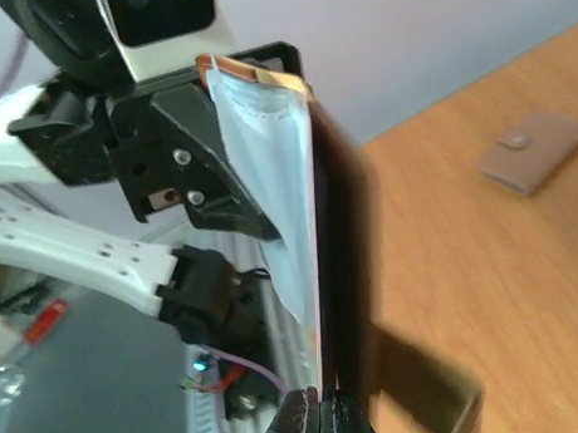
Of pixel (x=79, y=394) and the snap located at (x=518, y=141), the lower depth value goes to the snap located at (x=518, y=141).
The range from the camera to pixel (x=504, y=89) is six hundred sixty-one millimetres.
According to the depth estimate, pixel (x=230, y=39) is two hundred thirty-two millimetres from the camera.
